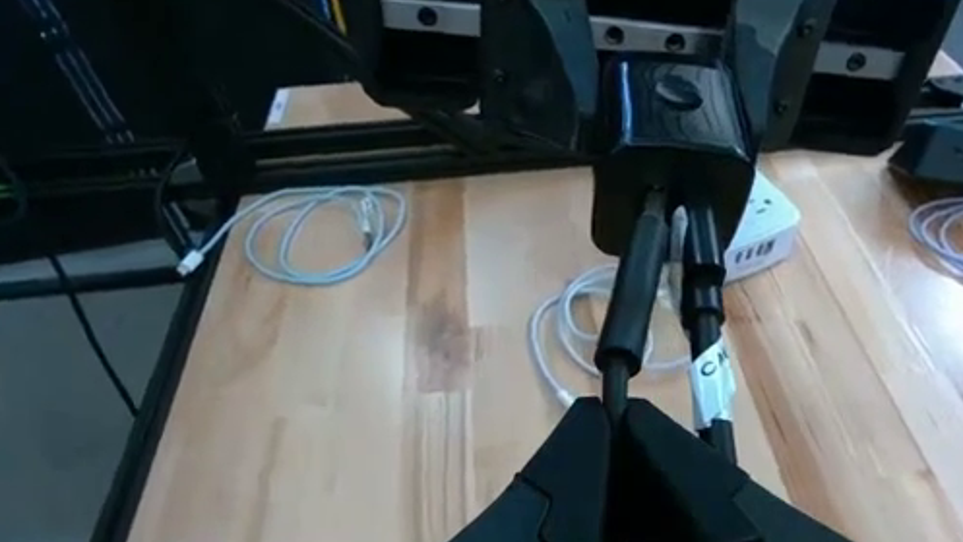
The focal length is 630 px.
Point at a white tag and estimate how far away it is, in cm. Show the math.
Pixel: (712, 378)
Opposite edges: (709, 346), (716, 419)
Size in the image = sqrt((716 - 709)^2 + (419 - 346)^2) = 73 px
Physical size: about 1.3 cm
Distance = focal length * physical size / size in the image = 630 * 1.3 / 73 = 11.2 cm
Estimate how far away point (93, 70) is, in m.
1.527
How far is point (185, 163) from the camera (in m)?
0.549
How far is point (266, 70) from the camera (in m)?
0.691
